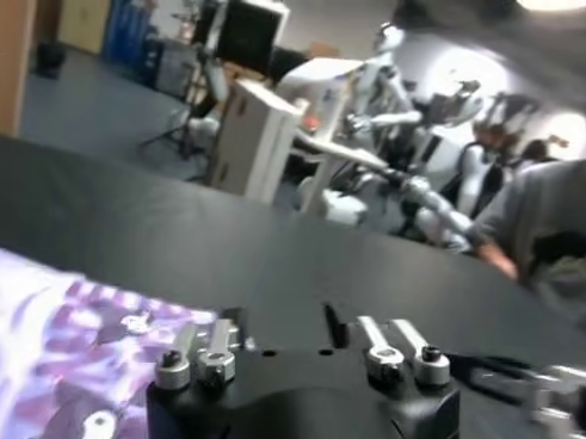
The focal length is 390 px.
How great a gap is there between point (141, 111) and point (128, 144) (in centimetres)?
140.5

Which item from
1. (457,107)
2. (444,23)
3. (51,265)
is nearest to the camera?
(51,265)

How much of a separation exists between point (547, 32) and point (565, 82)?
83.0 centimetres

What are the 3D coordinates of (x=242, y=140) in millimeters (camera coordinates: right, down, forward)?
(-201, -314, 1547)

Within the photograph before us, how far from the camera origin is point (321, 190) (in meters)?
1.70

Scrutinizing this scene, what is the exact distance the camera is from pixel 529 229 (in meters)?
1.13

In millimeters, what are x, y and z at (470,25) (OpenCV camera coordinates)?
(2821, -3081, 6339)

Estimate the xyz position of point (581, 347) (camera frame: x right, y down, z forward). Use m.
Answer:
(0.441, 0.196, 0.616)

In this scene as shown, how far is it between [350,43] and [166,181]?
6730mm

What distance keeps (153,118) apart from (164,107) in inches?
30.18

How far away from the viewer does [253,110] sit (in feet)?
4.84

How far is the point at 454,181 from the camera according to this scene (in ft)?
6.71

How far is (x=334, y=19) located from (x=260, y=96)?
224.73 inches

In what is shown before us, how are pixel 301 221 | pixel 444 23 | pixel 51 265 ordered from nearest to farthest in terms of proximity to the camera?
pixel 51 265, pixel 301 221, pixel 444 23

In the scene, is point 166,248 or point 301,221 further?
point 301,221

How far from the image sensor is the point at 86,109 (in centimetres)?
365.9

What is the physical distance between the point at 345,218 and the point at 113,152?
1854 mm

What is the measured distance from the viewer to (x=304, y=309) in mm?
422

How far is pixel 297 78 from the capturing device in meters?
2.70

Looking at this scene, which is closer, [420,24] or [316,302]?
[316,302]

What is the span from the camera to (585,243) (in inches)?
40.86

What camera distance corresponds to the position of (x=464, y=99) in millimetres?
1954

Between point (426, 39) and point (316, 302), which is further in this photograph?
point (426, 39)
